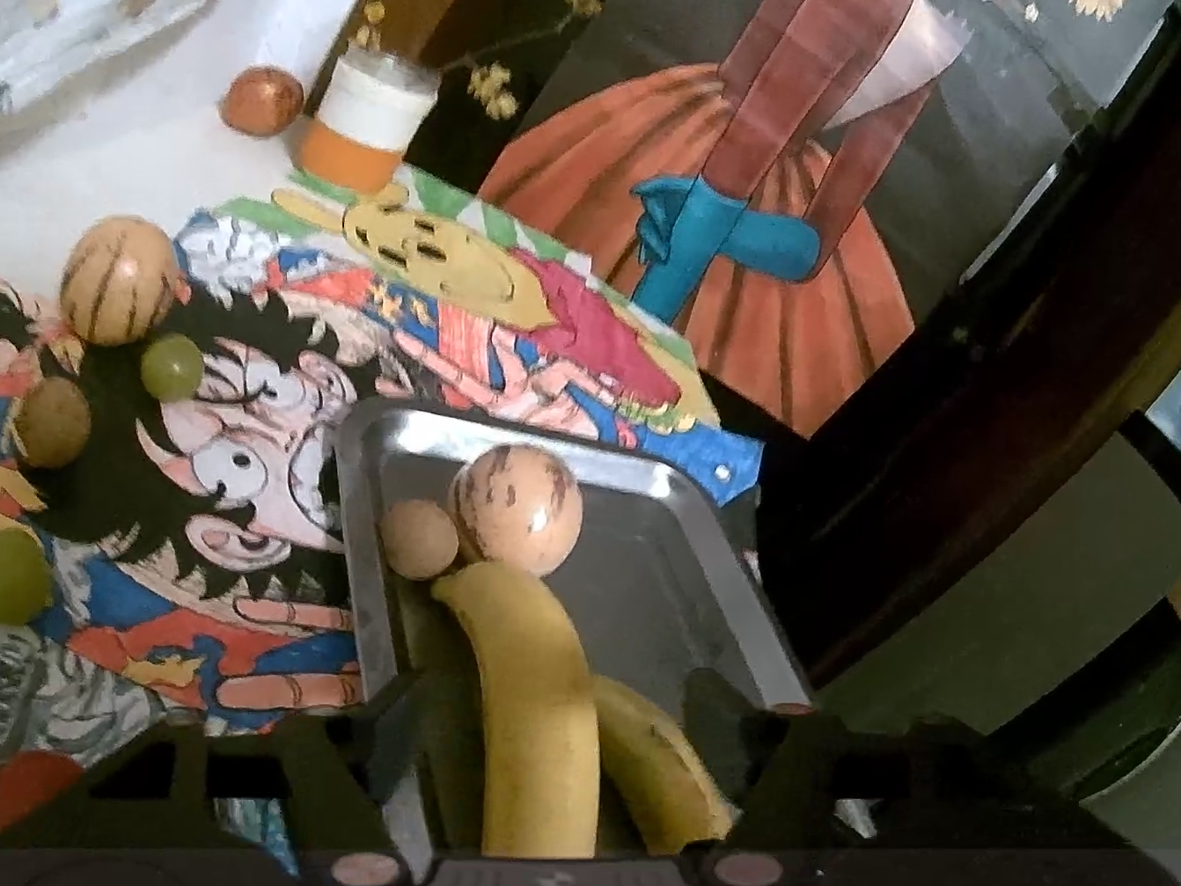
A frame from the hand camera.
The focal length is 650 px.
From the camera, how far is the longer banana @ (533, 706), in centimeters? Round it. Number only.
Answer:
18
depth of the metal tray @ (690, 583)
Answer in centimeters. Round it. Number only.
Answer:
32
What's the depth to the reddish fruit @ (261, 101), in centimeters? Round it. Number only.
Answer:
40
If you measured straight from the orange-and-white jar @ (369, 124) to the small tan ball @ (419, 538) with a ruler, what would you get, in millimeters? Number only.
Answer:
354
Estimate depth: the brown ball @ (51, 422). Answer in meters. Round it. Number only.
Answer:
0.16
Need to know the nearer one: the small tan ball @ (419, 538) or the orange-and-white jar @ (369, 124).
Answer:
small tan ball
